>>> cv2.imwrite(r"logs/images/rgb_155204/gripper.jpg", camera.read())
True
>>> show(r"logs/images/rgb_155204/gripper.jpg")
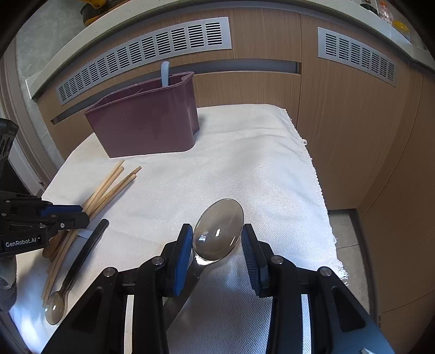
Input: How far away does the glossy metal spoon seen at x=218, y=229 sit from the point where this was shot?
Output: 4.6in.
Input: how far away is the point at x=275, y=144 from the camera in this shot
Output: 8.5in.
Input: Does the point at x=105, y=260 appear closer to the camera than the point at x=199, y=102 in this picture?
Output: Yes.
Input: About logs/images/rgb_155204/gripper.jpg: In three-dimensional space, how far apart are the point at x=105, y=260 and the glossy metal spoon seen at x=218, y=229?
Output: 5.0in.
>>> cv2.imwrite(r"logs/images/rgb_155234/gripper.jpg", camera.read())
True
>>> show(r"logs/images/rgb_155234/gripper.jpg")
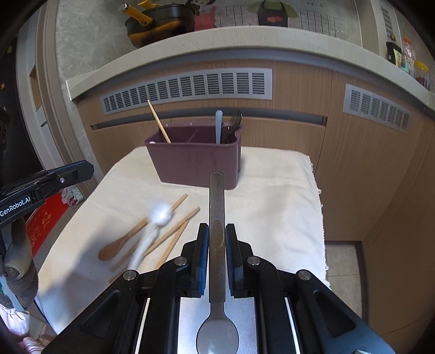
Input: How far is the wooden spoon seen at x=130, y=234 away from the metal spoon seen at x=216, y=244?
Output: 8.5in.
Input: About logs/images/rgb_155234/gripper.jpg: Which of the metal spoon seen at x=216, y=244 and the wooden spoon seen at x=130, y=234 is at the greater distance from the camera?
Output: The wooden spoon.
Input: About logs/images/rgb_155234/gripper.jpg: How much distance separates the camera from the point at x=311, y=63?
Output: 10.3in.
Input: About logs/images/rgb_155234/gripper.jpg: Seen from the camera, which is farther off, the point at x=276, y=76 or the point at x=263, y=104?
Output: The point at x=263, y=104.
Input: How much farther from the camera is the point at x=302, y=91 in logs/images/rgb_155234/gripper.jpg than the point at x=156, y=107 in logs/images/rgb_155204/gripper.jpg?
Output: 4.8in.
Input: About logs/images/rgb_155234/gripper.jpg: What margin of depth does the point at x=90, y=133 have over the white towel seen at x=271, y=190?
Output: 10.9in.
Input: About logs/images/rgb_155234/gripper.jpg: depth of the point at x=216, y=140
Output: 12.9in.
